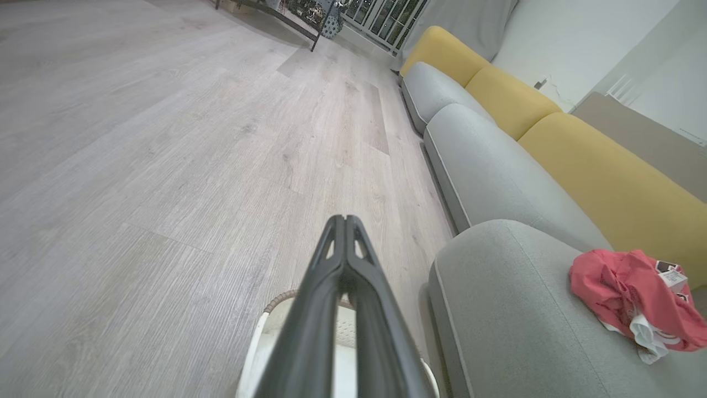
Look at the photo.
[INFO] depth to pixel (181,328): 459 mm.
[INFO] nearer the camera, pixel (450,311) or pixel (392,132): Pixel (450,311).
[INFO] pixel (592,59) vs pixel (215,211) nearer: Pixel (215,211).
